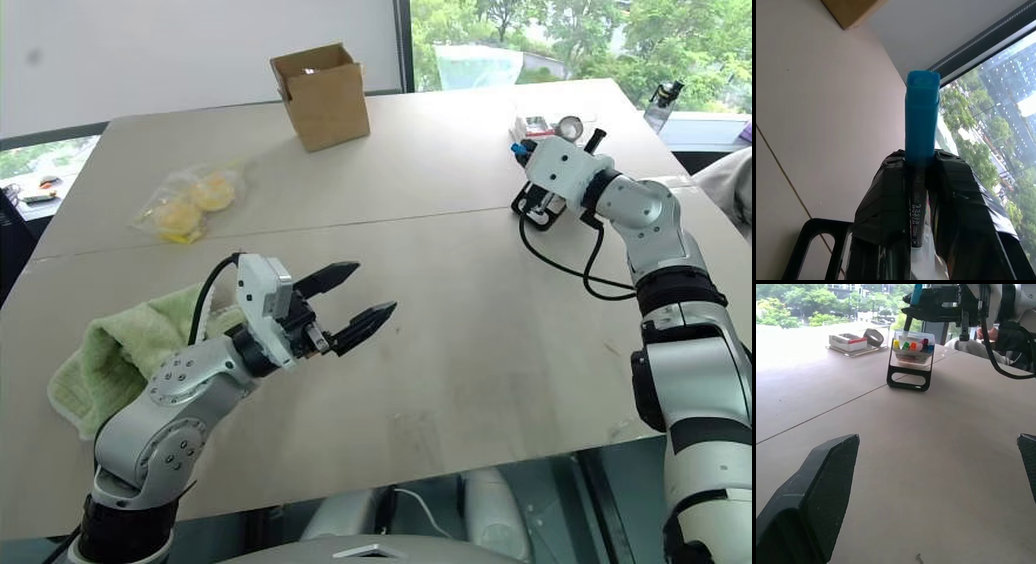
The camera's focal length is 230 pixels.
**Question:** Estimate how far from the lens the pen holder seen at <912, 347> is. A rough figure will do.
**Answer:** 39 centimeters

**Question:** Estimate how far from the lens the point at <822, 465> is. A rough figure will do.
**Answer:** 7 centimeters

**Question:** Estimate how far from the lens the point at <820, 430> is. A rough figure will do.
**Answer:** 29 centimeters

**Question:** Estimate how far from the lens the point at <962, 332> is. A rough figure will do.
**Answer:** 30 centimeters

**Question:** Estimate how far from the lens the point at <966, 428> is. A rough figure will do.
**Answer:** 33 centimeters

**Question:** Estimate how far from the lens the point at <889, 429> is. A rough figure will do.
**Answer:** 31 centimeters

